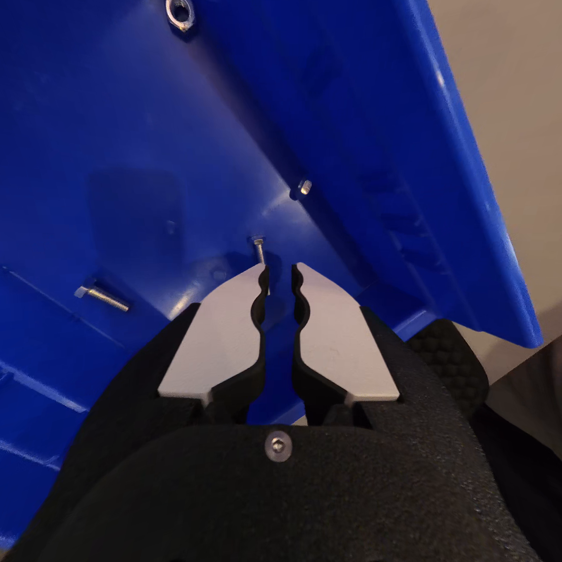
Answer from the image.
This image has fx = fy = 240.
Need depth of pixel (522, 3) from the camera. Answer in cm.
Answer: Pixel (522, 3) sits about 14.0 cm away.
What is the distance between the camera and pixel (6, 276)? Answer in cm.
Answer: Roughly 14.3 cm from the viewpoint.
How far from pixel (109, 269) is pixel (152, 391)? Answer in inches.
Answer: approx 5.0 in
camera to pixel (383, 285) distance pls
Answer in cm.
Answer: The depth is 18.2 cm.
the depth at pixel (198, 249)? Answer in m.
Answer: The camera is 0.160 m from pixel (198, 249).
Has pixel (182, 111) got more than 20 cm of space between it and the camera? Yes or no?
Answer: no
